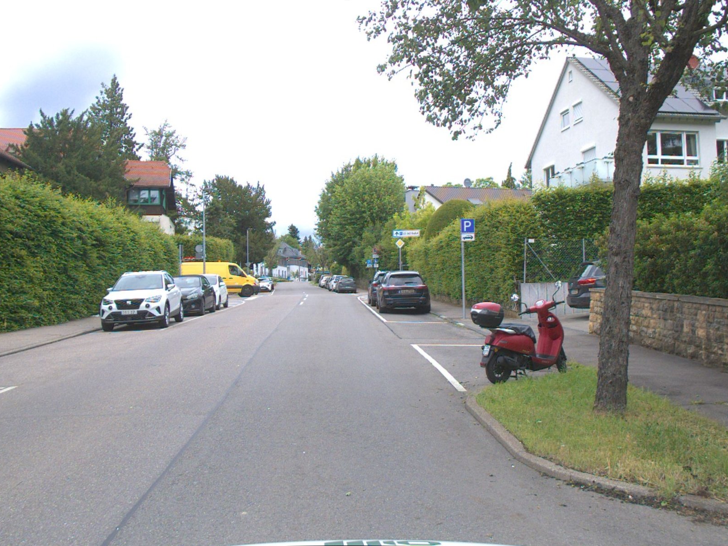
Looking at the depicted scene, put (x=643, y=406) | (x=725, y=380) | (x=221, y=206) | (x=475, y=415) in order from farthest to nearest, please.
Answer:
(x=221, y=206), (x=725, y=380), (x=475, y=415), (x=643, y=406)

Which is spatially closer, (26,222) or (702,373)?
(702,373)

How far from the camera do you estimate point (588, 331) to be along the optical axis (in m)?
16.5

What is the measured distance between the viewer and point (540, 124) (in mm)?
45060

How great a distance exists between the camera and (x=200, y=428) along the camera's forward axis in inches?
280

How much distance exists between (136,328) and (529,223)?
1183 centimetres

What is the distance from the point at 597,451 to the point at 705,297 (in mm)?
6403

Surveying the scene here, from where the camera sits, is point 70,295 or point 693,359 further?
point 70,295

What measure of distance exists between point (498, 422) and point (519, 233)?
1522cm

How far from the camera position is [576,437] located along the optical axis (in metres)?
6.47

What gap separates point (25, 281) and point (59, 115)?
38.9 m

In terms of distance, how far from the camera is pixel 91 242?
977 inches

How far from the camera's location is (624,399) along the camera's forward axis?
23.8ft

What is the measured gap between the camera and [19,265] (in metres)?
19.9

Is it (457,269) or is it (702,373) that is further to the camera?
(457,269)

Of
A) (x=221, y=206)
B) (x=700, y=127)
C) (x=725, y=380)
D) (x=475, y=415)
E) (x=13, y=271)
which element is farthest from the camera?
(x=221, y=206)

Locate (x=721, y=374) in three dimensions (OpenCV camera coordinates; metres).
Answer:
(4.83, 1.30, 10.07)

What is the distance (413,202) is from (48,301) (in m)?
61.2

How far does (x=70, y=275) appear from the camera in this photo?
2301cm

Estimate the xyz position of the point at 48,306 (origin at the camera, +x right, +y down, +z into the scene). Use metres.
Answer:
(-9.24, 0.95, 21.30)

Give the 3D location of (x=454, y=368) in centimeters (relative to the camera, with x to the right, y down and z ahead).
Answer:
(144, 145, 1169)

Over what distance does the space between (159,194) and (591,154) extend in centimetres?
4121

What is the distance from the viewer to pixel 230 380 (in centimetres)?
1007
